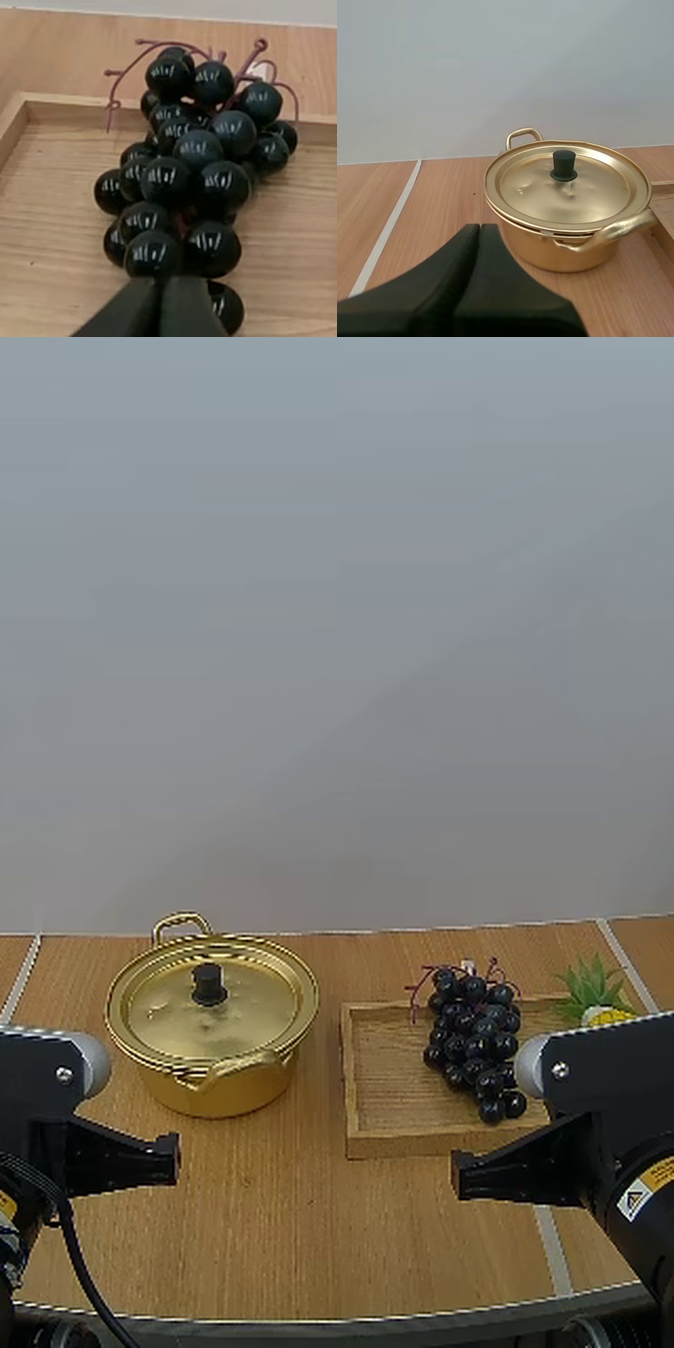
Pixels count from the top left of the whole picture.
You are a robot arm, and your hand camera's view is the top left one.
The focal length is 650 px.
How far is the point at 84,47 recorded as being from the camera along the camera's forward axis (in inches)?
17.75

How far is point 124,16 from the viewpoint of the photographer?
19.15 inches

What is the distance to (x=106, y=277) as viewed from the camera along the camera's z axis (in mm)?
278

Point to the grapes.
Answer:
[186,185]

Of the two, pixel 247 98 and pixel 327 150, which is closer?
pixel 247 98

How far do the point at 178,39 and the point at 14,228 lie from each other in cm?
20.9

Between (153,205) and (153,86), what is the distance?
0.276ft

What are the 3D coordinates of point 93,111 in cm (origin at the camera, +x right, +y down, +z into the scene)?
(-4.0, -3.1, 35.4)

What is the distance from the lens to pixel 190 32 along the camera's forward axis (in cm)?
46.6

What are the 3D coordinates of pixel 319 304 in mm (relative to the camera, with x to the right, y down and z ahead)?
(61, 55, 262)

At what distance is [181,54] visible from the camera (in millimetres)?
322

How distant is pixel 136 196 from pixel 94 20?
249mm

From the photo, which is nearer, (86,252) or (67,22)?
(86,252)

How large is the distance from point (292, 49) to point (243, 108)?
158 millimetres

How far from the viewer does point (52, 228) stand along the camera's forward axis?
0.302 metres

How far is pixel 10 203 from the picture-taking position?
1.037 ft

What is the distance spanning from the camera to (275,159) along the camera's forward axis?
297 millimetres

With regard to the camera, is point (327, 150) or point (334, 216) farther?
point (327, 150)
